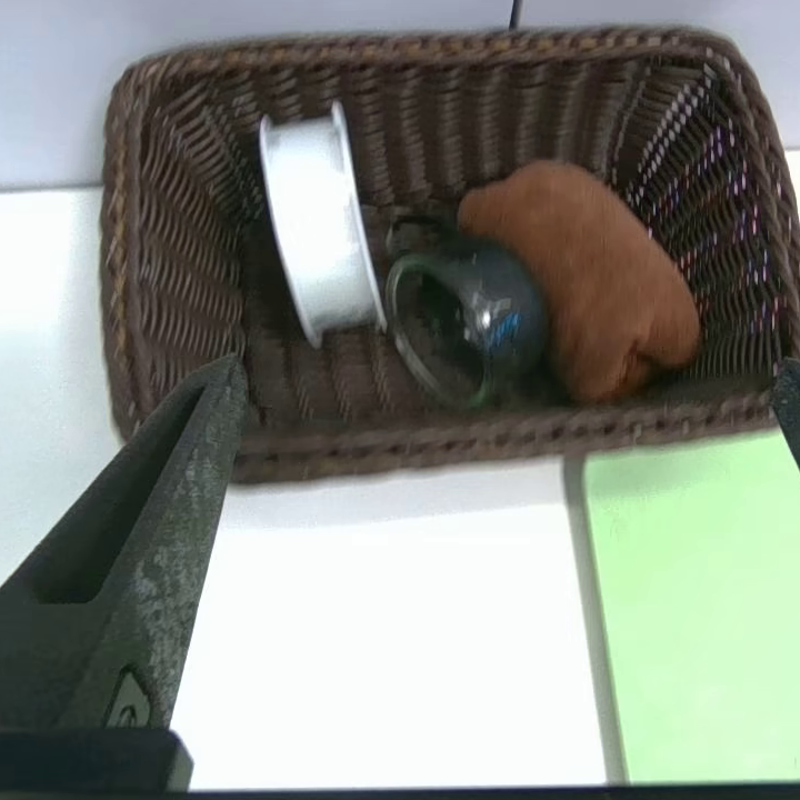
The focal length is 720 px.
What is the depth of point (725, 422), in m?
0.300
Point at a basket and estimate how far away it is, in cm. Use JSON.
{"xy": [629, 101], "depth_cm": 37.1}
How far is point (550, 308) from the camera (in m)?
0.346
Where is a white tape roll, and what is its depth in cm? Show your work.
Pixel: (308, 173)
Opposite edges: (298, 122), (340, 327)
Size in the image = √((340 − 298)² + (327 − 122)²) = 209 px
Physical size ≈ 9.5 cm
Depth = focal length × physical size ÷ size in the image = 720 × 9.5 ÷ 209 = 32.7 cm
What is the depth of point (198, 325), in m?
0.339
